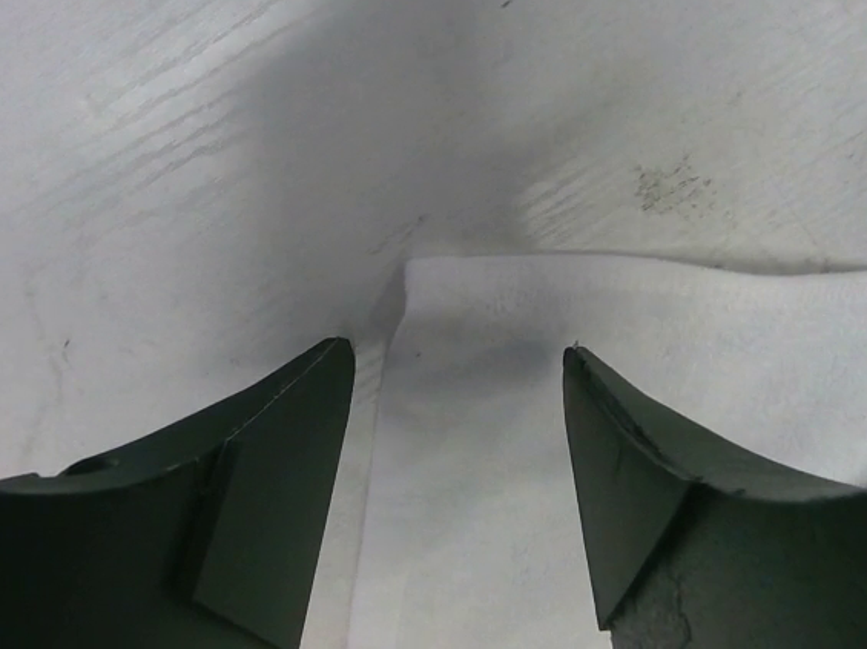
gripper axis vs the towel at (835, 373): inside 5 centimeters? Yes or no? no
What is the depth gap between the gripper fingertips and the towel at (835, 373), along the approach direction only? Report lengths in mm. roughly 14 millimeters
